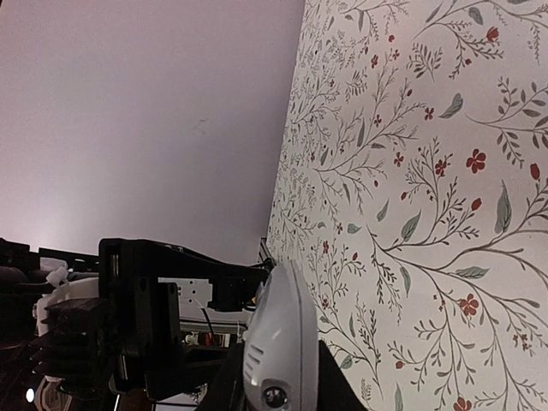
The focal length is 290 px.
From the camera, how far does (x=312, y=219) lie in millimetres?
453

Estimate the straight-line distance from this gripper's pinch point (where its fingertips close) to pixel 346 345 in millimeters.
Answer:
246

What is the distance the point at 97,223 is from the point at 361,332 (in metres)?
0.73

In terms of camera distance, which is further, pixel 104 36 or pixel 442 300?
pixel 104 36

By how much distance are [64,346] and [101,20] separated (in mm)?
827

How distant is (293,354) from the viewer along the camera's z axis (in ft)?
0.23

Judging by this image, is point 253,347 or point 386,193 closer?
point 253,347

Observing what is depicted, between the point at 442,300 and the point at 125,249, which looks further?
the point at 442,300

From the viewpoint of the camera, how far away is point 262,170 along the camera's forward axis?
0.76m

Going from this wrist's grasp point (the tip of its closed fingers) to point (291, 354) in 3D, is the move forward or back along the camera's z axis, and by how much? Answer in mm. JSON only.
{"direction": "back", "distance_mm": 24}

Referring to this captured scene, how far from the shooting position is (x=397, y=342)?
21.9 centimetres

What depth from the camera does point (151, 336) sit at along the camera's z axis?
0.15 metres

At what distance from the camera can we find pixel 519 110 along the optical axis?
128 millimetres

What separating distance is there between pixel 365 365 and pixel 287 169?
0.45m

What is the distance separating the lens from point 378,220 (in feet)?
0.91

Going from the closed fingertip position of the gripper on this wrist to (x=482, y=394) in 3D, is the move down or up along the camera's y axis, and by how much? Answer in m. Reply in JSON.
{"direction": "down", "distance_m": 0.066}

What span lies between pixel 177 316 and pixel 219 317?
68.5 cm

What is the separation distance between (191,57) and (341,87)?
1.478 ft

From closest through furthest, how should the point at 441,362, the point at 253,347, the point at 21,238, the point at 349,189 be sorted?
the point at 253,347
the point at 441,362
the point at 349,189
the point at 21,238

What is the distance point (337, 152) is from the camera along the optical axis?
0.39m

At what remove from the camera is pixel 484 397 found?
4.77 inches

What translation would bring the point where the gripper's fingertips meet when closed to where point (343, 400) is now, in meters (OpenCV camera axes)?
(0.015, -0.006, -0.035)

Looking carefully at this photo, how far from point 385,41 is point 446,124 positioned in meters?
0.15

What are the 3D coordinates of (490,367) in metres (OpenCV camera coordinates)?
(0.131, 0.100, 0.125)

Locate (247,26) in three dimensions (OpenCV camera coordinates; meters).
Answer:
(-0.071, -0.462, 0.662)

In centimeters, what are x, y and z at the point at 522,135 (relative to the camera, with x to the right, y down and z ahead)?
(14.6, -4.1, 12.6)

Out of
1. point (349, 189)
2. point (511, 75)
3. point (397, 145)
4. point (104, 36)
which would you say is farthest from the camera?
point (104, 36)
